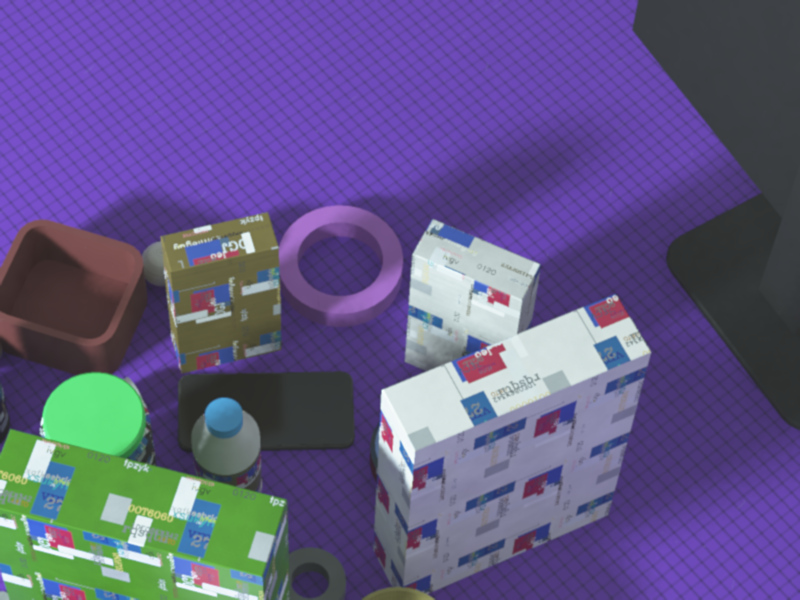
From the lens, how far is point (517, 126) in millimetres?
2172

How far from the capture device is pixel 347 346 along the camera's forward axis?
205.2cm

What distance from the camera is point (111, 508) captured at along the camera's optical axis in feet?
5.473

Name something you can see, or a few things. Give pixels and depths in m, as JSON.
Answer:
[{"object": "bin", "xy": [70, 298], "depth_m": 2.064}, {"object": "box", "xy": [223, 292], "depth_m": 1.932}]

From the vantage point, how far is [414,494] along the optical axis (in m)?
1.747

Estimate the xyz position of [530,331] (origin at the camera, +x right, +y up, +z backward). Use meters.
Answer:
(0.097, -0.023, -1.732)

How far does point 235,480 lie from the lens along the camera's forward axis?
1912mm

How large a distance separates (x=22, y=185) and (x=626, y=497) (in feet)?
2.018

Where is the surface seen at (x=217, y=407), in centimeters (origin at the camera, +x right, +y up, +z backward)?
(-14.6, -8.6, -187.0)

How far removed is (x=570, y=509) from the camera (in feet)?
6.321

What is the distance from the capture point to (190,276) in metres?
1.895

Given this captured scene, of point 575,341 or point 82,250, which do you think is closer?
point 575,341

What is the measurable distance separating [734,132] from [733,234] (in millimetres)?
110

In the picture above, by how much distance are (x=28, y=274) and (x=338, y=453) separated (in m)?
0.325

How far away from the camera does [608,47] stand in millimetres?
2220

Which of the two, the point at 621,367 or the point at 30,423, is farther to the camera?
the point at 30,423

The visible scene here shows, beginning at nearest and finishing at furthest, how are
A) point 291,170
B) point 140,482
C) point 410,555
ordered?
1. point 140,482
2. point 410,555
3. point 291,170

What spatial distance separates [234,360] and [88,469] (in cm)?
37.1
